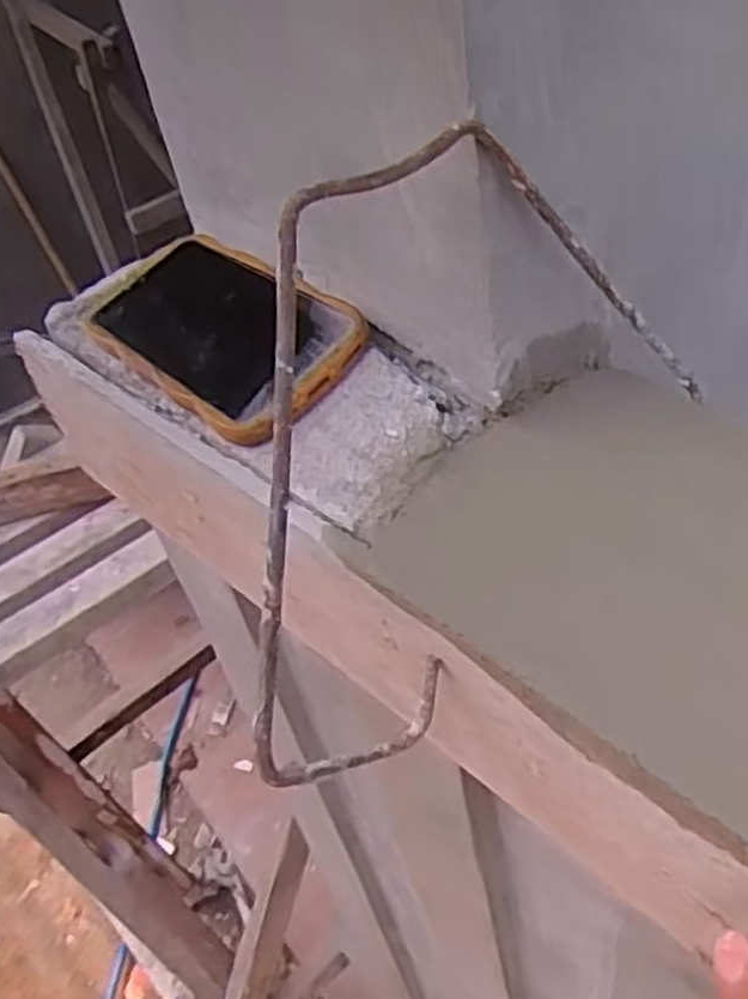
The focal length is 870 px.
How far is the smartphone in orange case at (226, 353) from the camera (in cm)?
41.8
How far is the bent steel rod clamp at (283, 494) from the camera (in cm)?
31.5
